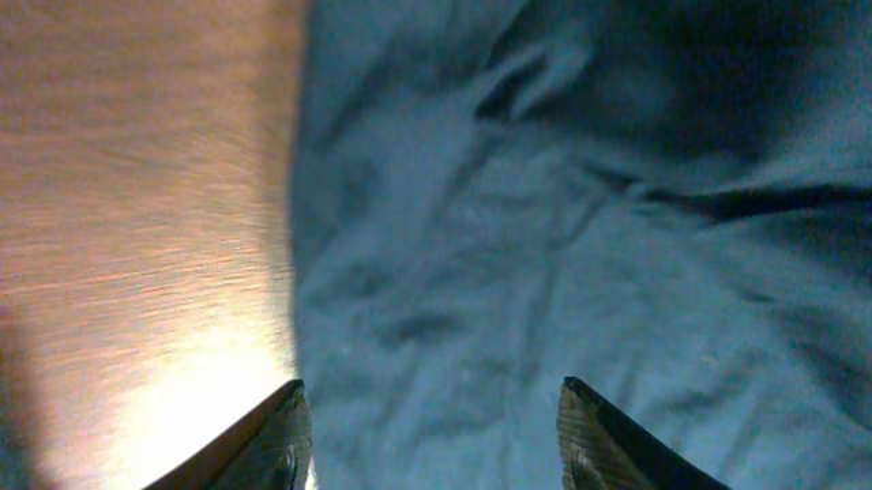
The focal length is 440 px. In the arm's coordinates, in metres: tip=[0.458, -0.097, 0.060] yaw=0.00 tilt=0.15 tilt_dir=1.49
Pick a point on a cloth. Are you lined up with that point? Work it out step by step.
Cloth: pixel (582, 176)
Where the gripper would land: (433, 284)
Gap right in the image ≈ 0.050 m
Gap up in the image ≈ 0.039 m
Image right, in the arm's axes = (cos(yaw), sin(yaw)) = (cos(0.00), sin(0.00)) = (1.000, 0.000)
Image up, in the arm's axes = (-sin(yaw), cos(yaw)) = (0.000, 1.000)
Move = gap right × image right + gap up × image up = 0.050 × (1.000, 0.000) + 0.039 × (0.000, 1.000) = (0.050, 0.039) m
Target = tip + move = (0.458, -0.097) + (0.050, 0.039) = (0.508, -0.058) m
Length of the move = √(0.050² + 0.039²) = 0.063 m
Lined up (within 0.02 m)? 0.063 ≥ 0.02, so no
